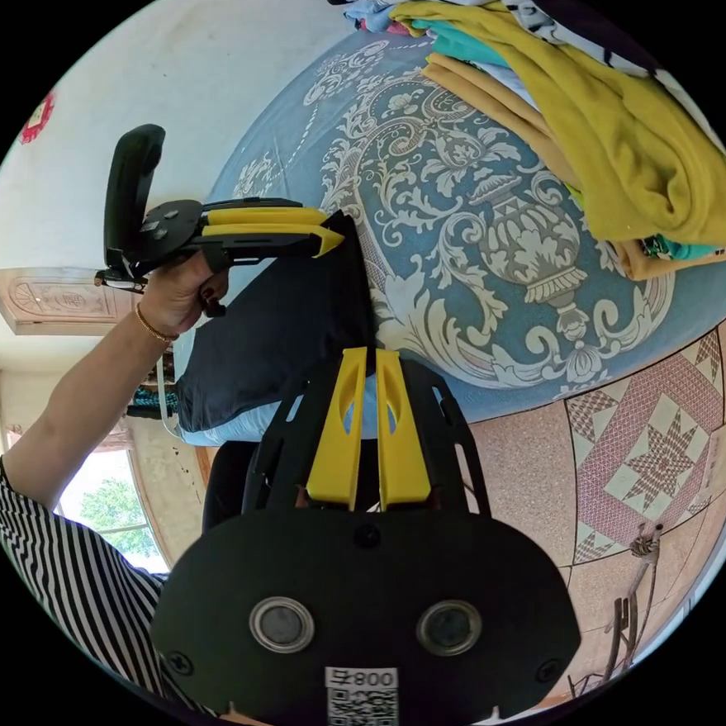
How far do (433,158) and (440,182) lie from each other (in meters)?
0.027

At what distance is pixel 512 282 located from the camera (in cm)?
10.5

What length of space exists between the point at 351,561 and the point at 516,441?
0.590 meters

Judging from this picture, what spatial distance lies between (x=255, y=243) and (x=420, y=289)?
116 millimetres

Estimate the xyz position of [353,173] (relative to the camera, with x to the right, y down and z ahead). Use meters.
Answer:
(-0.011, -0.180, 0.179)

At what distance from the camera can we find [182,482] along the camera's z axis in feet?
6.108

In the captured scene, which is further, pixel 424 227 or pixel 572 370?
pixel 424 227

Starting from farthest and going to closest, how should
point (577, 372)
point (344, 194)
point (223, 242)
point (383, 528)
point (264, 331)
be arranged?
1. point (264, 331)
2. point (344, 194)
3. point (223, 242)
4. point (577, 372)
5. point (383, 528)

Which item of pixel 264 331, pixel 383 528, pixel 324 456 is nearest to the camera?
pixel 383 528

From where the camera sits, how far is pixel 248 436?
314 millimetres

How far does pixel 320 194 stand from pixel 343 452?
0.252 m

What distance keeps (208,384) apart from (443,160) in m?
0.497

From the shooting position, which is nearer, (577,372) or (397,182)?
(577,372)

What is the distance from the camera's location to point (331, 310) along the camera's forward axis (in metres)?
0.186

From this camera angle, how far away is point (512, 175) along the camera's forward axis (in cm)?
9.6

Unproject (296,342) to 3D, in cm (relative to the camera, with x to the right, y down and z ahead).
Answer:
(-6.3, -1.9, 21.5)

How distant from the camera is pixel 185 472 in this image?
193.0 centimetres

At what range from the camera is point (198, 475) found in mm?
2041

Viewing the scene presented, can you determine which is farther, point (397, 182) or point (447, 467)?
point (397, 182)

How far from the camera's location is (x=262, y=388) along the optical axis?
25.8cm

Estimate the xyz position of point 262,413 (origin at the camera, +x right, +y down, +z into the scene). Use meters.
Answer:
(-0.121, 0.061, 0.263)

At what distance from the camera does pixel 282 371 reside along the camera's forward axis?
0.230m

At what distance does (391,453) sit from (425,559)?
35 millimetres
